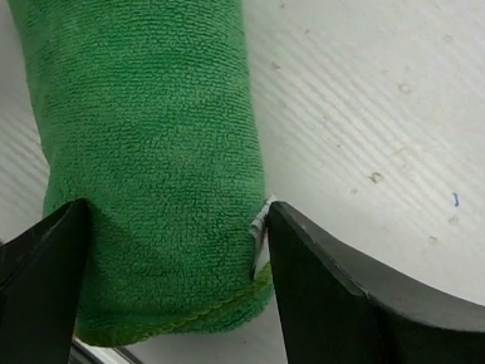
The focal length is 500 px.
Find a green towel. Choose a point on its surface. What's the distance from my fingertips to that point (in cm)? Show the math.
Where the fingertips would meet: pixel (176, 214), depth ≈ 14.9 cm
Green towel: pixel (127, 11), depth ≈ 13.9 cm
Forward = object depth − fingertip depth = 13.9 − 14.9 = -1.0 cm
Right of the fingertips ≈ -1.4 cm
Down from the fingertips ≈ -5.8 cm
Straight-line distance = √(forward² + right² + down²) = √((-1.0)² + (-1.4)² + (-5.8)²) = 6.0 cm
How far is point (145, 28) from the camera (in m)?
0.140
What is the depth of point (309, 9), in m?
0.191
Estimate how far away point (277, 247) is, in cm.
13.5
